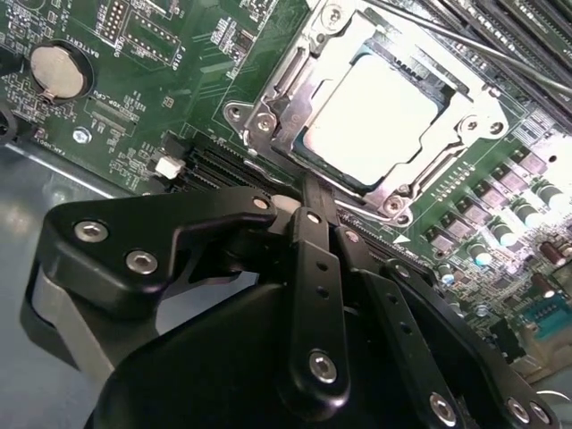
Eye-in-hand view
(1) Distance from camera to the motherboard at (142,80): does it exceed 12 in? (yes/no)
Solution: No.
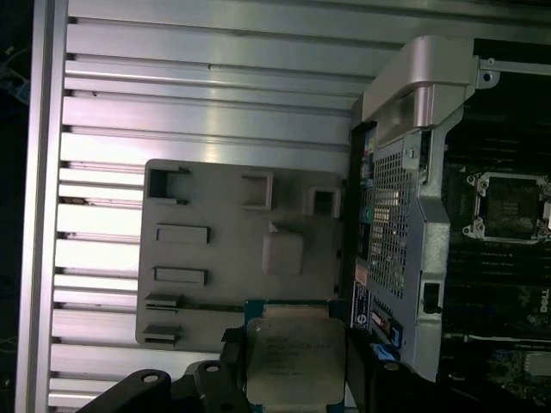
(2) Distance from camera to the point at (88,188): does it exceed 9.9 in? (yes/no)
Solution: Yes.
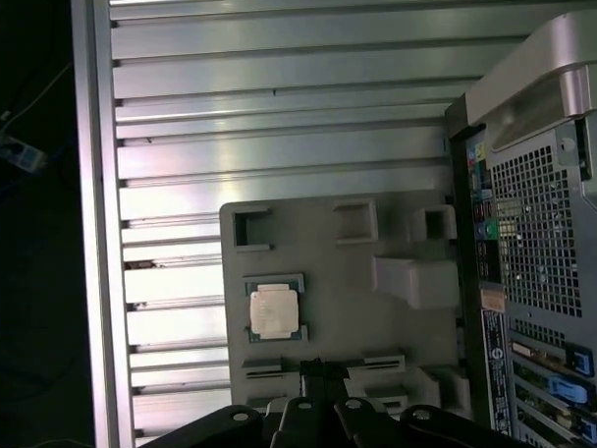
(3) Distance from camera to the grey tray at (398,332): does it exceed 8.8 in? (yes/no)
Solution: Yes.
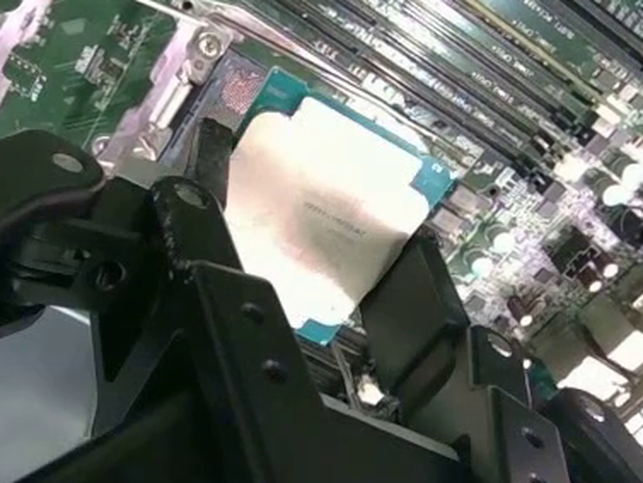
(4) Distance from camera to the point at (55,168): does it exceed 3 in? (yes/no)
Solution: Yes.
